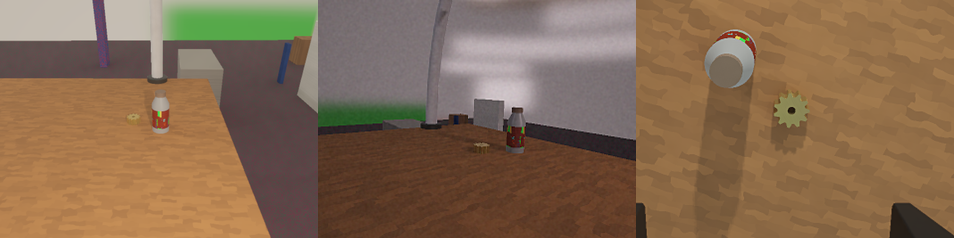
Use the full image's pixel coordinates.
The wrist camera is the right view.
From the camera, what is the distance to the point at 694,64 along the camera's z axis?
0.507 meters

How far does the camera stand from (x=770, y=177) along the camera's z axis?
56.0cm

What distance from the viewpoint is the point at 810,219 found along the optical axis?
1.910 ft

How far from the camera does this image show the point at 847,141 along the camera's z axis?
21.65 inches

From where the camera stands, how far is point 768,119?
0.534 meters

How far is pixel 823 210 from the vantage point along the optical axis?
1.900 ft

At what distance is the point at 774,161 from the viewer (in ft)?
1.814
